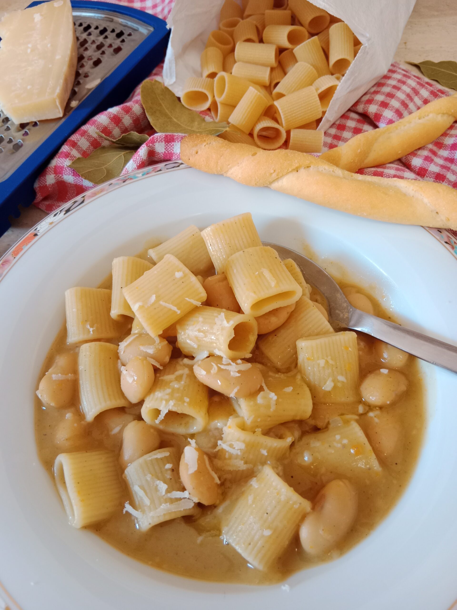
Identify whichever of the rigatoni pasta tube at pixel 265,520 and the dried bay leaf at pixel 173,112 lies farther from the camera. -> From the camera's viewpoint, the farther of the rigatoni pasta tube at pixel 265,520 and the dried bay leaf at pixel 173,112 is the dried bay leaf.
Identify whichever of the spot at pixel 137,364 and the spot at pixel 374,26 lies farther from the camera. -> From the camera's viewpoint, the farther of the spot at pixel 137,364 and the spot at pixel 374,26 is the spot at pixel 374,26.
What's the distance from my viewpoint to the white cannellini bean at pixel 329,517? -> Seen from the camera, the white cannellini bean at pixel 329,517 lies at a depth of 20 centimetres.
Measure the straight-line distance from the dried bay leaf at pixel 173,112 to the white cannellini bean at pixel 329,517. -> Taking depth into account, the dried bay leaf at pixel 173,112 and the white cannellini bean at pixel 329,517 are 22 centimetres apart.
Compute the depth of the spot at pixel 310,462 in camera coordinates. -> From where the picture was taken, the spot at pixel 310,462 is about 22 centimetres away.
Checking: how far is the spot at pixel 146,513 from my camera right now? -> From the viewpoint of this photo, the spot at pixel 146,513 is 20 centimetres away.
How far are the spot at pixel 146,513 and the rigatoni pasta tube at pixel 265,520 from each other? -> The rigatoni pasta tube at pixel 265,520 lies at a distance from the spot at pixel 146,513 of about 4 centimetres.
